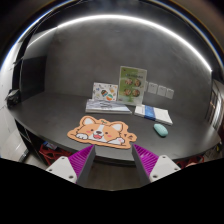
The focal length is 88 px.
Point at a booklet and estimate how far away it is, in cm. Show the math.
Pixel: (108, 105)
Edges: (86, 105), (128, 108)
Span in the image = sqrt((128 - 86)^2 + (108 - 105)^2) = 42 px
Actual span ≈ 30.5 cm
Distance from the camera = focal length * actual span / span in the image = 88 * 30.5 / 42 = 63.9 cm
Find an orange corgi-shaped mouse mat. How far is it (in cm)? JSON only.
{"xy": [102, 131], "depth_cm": 36.9}
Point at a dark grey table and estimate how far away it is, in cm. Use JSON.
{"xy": [60, 112], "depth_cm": 46.2}
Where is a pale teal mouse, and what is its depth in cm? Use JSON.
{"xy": [161, 129], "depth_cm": 40.3}
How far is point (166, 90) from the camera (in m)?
0.708
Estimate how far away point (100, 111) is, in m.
0.533
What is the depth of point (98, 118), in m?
0.475
